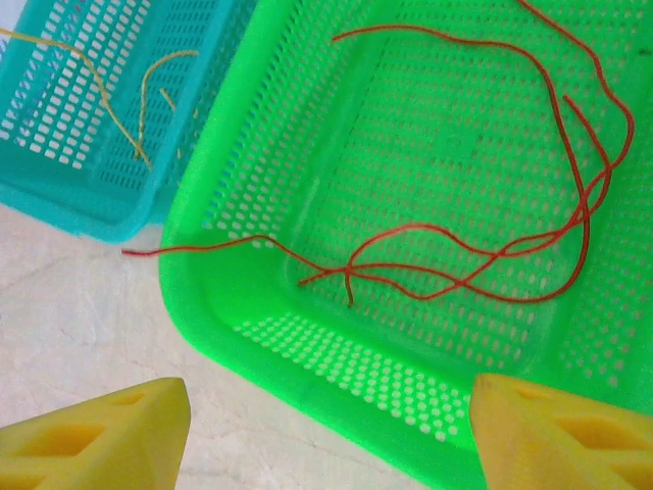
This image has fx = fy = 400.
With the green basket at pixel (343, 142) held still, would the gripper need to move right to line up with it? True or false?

True.

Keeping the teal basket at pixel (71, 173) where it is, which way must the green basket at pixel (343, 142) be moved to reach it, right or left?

Left.

